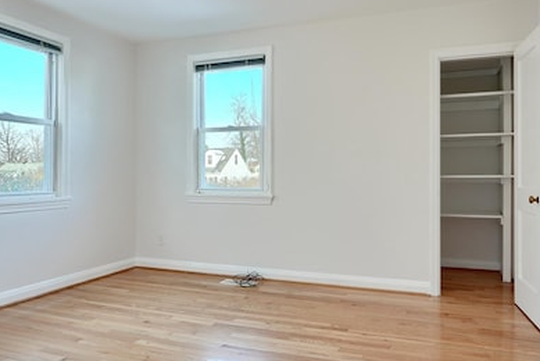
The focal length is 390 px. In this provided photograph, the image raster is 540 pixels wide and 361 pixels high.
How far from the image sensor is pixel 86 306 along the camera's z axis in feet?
11.5

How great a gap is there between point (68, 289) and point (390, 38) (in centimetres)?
392

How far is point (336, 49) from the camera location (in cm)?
383

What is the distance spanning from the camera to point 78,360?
2494 mm

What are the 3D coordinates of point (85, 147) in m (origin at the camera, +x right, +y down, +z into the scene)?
(-1.90, -0.35, 4.29)

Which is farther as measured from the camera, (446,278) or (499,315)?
(446,278)

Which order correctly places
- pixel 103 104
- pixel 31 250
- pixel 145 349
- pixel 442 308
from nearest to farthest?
pixel 145 349, pixel 442 308, pixel 31 250, pixel 103 104

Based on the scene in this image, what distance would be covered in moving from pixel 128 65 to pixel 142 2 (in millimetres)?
1314

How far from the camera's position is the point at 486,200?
14.4 ft

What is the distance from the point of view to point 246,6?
11.8 ft

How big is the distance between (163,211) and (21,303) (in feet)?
5.22

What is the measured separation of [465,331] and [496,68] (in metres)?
3.12

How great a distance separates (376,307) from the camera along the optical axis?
3.24 metres

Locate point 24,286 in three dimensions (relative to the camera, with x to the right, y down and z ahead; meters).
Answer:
(-2.14, 0.93, 3.71)

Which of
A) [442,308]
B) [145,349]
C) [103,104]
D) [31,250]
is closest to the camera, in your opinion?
[145,349]

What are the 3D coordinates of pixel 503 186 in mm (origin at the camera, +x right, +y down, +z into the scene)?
(2459, 65, 3924)

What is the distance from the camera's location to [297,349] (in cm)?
252

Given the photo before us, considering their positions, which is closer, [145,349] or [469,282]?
[145,349]

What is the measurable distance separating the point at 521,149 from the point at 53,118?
426 cm

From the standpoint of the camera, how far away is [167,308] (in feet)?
11.1

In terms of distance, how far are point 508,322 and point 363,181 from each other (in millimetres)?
1665

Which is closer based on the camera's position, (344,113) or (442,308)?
(442,308)

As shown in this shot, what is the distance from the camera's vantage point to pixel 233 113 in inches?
174
